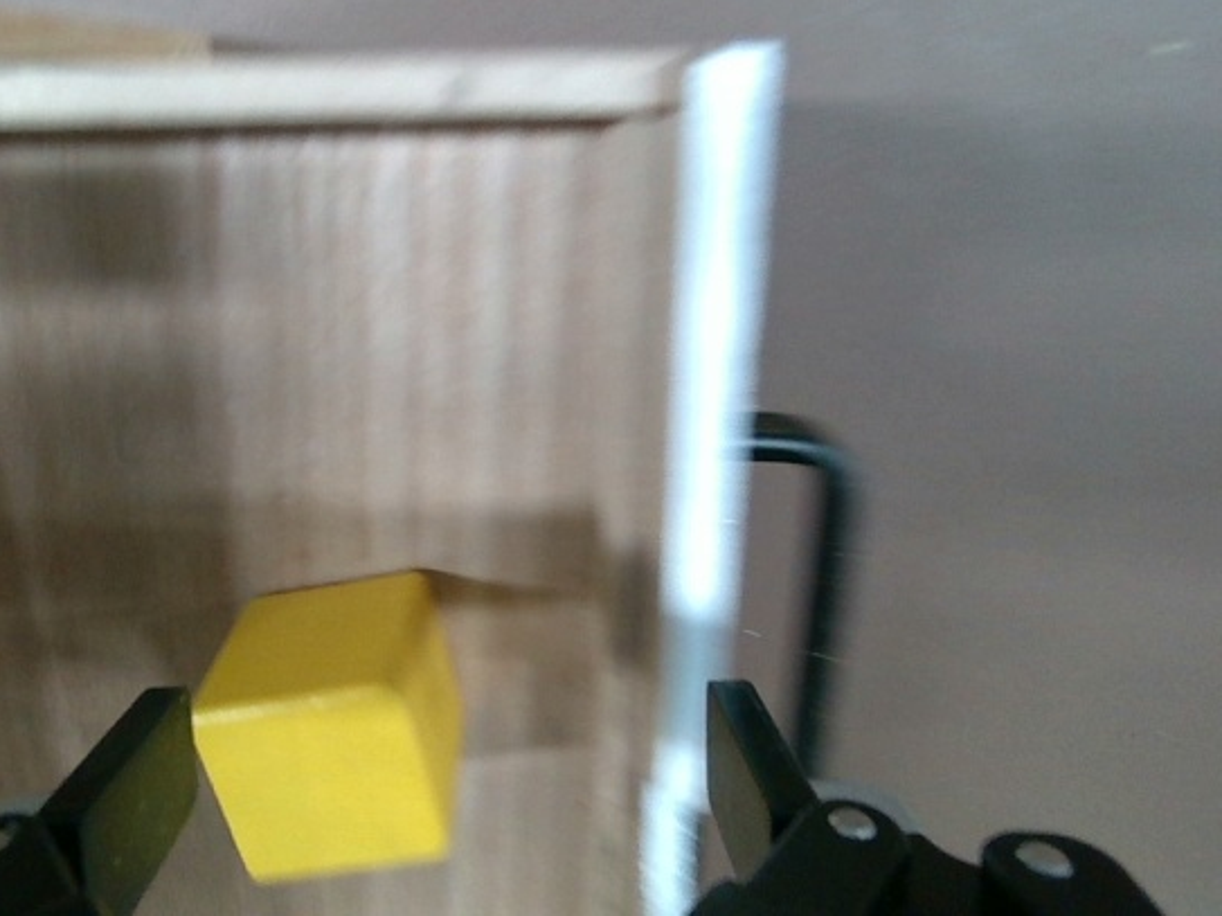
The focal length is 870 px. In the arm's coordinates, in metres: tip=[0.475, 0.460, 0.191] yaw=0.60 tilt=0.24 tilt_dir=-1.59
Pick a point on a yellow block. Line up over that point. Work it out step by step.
Yellow block: at (329, 707)
Where the gripper would land: (503, 517)
Gap right in the picture ≈ -0.027 m
Gap up in the picture ≈ -0.009 m
Picture right, in the arm's axes = (cos(yaw), sin(yaw)) = (cos(0.60), sin(0.60)) = (0.825, 0.565)
Picture up, in the arm's axes = (-sin(yaw), cos(yaw)) = (-0.565, 0.825)
Move = gap right × picture right + gap up × picture up = -0.027 × (0.825, 0.565) + (-0.009) × (-0.565, 0.825) = (-0.017, -0.023) m
Target = tip + move = (0.475, 0.460) + (-0.017, -0.023) = (0.458, 0.437) m
Length of the move = √((-0.017)² + (-0.023)²) = 0.029 m
Lined up before moving (within 0.02 m)? 0.029 ≥ 0.02, so no
